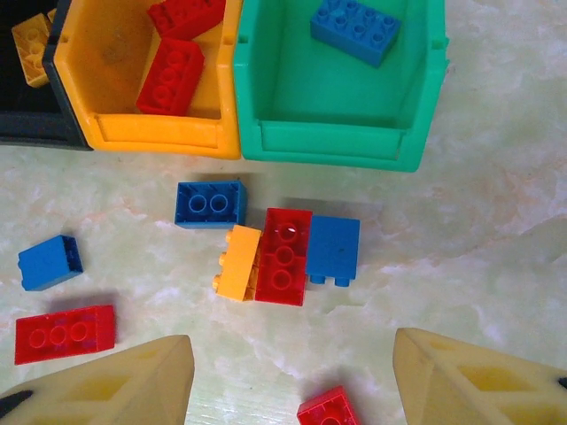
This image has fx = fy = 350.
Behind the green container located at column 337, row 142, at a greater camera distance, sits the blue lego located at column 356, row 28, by 3.6 cm.
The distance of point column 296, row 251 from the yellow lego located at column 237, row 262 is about 4.0 cm.
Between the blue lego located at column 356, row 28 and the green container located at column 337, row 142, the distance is 10.4 cm.
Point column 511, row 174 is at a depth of 24.7 cm.
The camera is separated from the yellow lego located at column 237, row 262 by 22.7 cm.
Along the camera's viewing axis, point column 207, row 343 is 24.9 cm out.
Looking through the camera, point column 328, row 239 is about 22.3 cm away.
